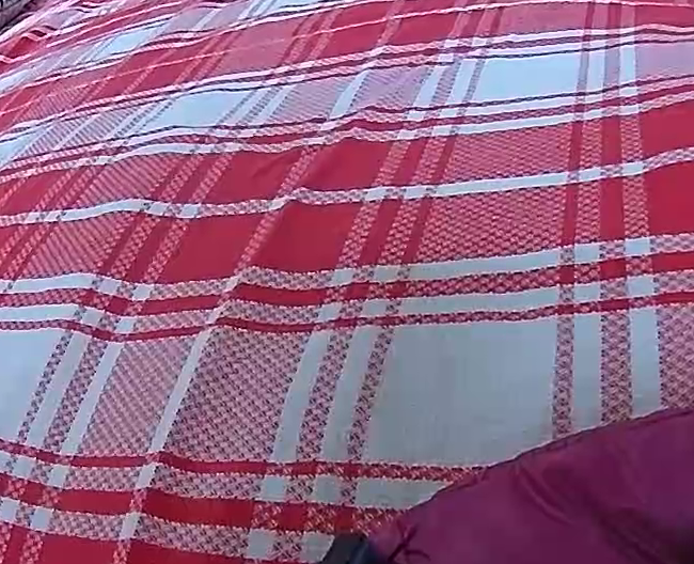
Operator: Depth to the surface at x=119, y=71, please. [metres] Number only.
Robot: 0.397
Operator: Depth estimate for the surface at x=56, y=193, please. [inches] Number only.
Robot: 10.9
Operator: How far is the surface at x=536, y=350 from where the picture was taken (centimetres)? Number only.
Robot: 14.4
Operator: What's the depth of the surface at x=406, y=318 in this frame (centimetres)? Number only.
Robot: 16.4
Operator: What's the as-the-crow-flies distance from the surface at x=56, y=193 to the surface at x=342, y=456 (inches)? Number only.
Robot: 8.2
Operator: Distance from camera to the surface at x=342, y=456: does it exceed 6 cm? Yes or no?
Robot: yes
